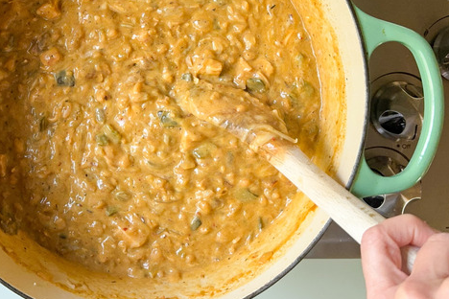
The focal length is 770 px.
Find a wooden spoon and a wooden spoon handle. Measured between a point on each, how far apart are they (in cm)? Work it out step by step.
Wooden spoon: pixel (279, 151), depth: about 44.8 cm
Wooden spoon handle: pixel (331, 195), depth: about 41.3 cm
Gap in the image plane: about 3.0 cm
Depth gap = 44.8 - 41.3 = 3.5 cm
Distance = sqrt(gap in the image plane^2 + depth gap^2) = sqrt(3.0^2 + 3.5^2) = 4.6 cm
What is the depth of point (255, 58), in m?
0.502
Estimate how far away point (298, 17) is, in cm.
51.3
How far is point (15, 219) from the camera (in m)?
0.513
